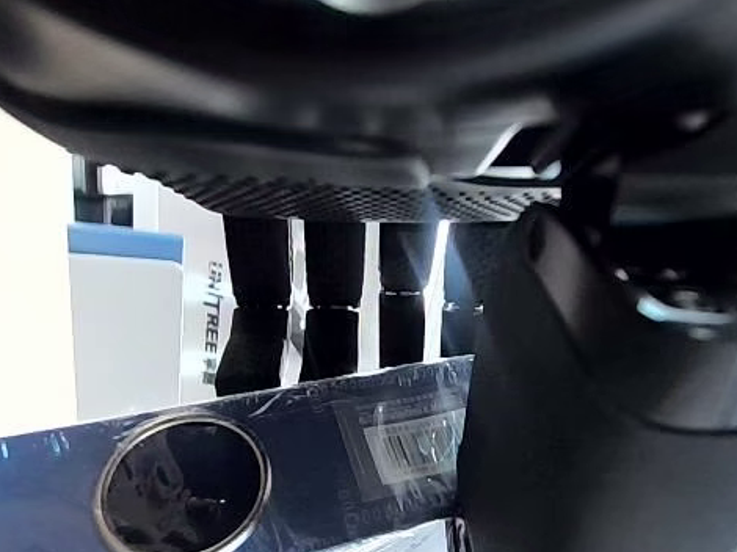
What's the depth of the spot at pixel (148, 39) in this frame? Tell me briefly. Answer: Approximately 0.045 m.
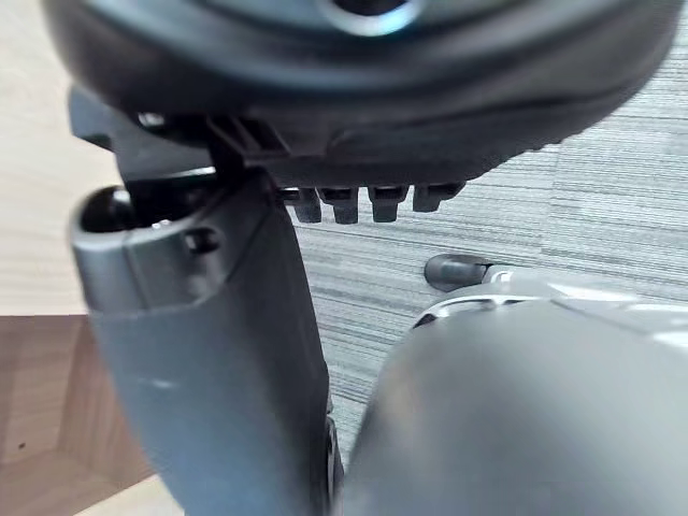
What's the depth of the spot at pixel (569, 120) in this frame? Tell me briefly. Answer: Approximately 0.056 m.
